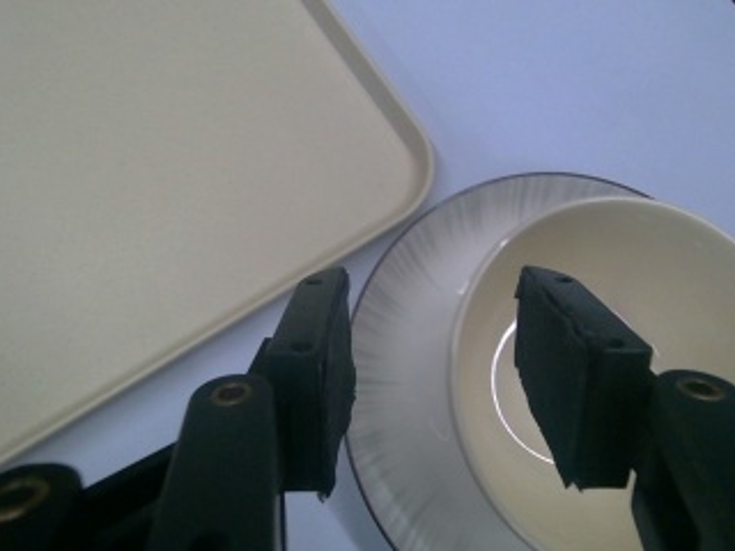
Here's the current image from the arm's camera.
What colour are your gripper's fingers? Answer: Black
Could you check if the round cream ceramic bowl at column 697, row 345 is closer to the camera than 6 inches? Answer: no
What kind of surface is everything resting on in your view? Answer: Everything is resting on a plain, smooth, pale bluish-white surface.
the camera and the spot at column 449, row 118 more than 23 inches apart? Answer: no
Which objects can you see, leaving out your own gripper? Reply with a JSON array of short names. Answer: ["tray", "plate", "bowl"]
